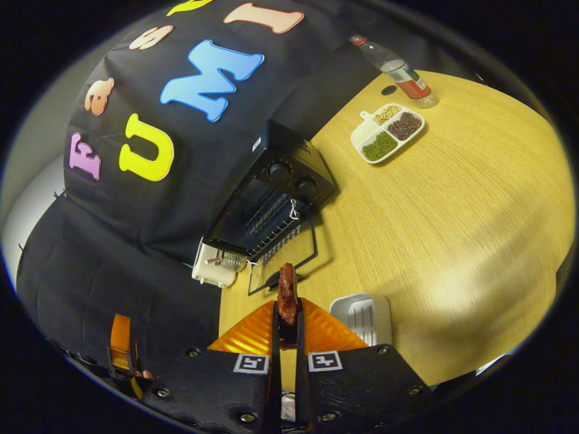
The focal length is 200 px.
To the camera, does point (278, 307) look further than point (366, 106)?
No

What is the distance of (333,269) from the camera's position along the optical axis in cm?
31.9

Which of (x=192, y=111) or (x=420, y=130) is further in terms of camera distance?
(x=192, y=111)

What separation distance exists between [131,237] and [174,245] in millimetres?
361

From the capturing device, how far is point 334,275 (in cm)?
31.0

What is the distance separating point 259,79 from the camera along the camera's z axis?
0.47 meters

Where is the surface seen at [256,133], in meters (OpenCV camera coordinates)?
(-0.114, -0.335, 0.620)

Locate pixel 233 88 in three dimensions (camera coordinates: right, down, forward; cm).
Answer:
(-18.0, -48.4, 48.9)

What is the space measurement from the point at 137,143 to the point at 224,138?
16.41 inches

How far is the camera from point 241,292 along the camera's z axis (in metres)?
0.61

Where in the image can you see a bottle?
(397, 69)

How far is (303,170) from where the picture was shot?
0.35 metres

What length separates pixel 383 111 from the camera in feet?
1.10

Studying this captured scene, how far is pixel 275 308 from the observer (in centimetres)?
11.7

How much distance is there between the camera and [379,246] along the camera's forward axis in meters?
0.26

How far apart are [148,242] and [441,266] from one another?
138.7 centimetres

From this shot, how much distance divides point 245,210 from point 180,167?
0.42 meters

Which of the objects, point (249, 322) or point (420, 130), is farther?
point (420, 130)

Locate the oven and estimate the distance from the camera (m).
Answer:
(283,181), 0.353 m

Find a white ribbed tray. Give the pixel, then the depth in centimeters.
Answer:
[361,316], 21.2 centimeters
